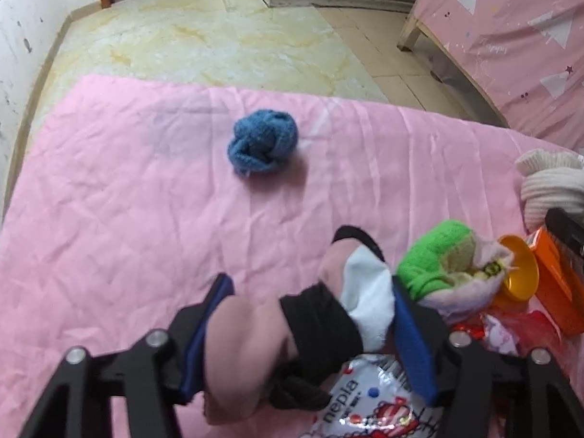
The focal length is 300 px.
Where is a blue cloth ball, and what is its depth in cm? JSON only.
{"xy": [264, 141], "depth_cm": 13.8}
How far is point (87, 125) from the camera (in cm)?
14.8
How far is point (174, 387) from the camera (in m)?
0.060
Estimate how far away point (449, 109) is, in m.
1.402
